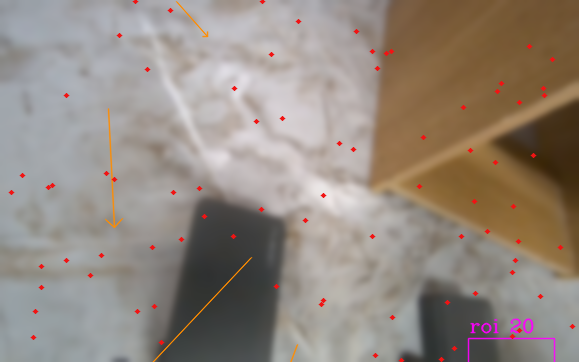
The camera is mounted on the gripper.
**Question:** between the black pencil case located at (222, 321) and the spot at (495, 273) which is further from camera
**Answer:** the spot at (495, 273)

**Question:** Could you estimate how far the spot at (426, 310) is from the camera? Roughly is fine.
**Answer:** roughly 254 millimeters

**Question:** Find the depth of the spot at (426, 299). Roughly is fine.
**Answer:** roughly 259 millimeters

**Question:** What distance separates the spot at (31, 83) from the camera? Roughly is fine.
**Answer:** roughly 181 millimeters

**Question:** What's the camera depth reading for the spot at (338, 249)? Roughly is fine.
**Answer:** roughly 246 millimeters

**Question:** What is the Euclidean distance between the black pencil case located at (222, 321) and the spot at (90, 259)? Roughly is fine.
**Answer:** roughly 93 millimeters

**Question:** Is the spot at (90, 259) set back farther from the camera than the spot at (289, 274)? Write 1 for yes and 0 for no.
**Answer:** 0

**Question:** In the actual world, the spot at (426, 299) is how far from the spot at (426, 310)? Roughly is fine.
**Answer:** roughly 10 millimeters

